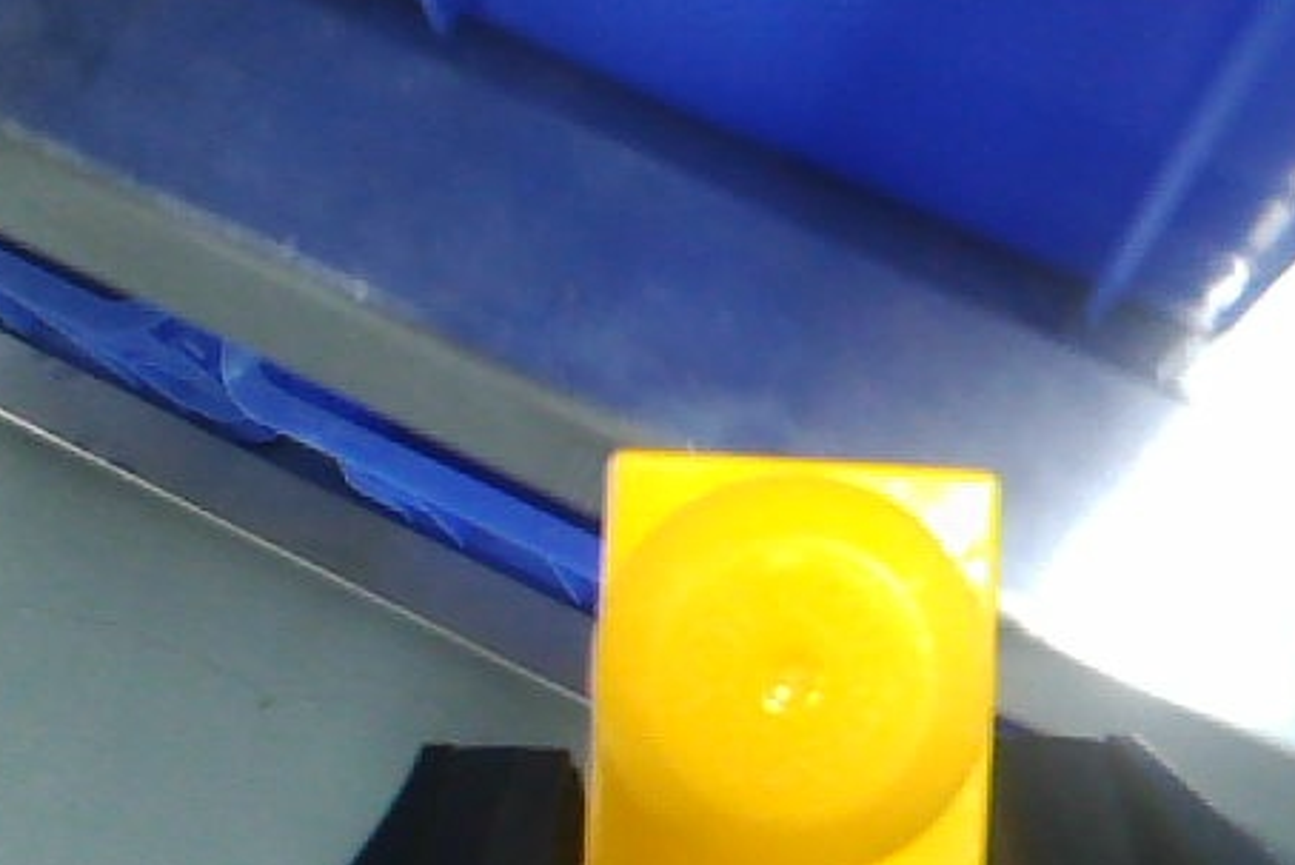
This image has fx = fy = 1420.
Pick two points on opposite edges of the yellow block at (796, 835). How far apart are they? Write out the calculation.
Real size ≈ 2.9 cm
Opposite edges: (585, 824), (984, 845)
Size in the image = √((984 - 585)² + (845 - 824)²) = 400 px
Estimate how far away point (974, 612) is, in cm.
9.9
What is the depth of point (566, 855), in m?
0.10
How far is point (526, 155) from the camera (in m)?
0.20
